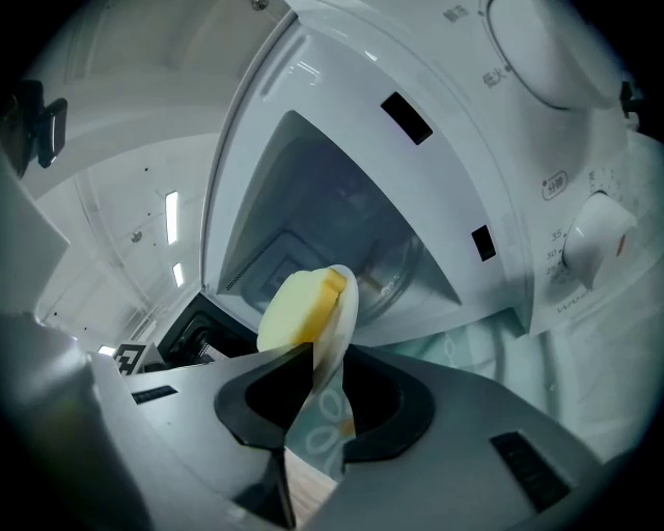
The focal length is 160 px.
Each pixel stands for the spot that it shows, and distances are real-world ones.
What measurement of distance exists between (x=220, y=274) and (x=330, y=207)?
26.8 centimetres

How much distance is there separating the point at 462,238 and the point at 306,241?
15.34 inches

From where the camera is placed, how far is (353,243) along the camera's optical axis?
0.396 meters

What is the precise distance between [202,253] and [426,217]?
21.5 centimetres

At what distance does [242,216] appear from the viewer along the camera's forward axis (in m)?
0.113

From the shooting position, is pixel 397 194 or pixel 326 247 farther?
pixel 326 247

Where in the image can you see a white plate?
[343,302]

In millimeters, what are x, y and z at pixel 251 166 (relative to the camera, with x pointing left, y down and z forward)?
(47, -59, 79)

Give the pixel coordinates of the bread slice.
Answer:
(295, 306)

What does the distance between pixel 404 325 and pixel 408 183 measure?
0.136m

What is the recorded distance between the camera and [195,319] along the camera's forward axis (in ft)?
0.692

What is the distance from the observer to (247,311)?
0.849 ft

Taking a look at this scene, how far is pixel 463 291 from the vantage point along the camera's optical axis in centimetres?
9.6

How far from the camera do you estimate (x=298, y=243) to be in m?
0.426

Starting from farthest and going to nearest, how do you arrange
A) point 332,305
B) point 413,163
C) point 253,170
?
1. point 332,305
2. point 253,170
3. point 413,163

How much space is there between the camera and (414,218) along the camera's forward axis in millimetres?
76

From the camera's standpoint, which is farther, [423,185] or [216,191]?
[216,191]

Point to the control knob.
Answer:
(593, 240)

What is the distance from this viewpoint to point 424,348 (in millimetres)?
146

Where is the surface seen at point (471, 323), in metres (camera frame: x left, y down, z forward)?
(-0.142, 0.058, 0.121)
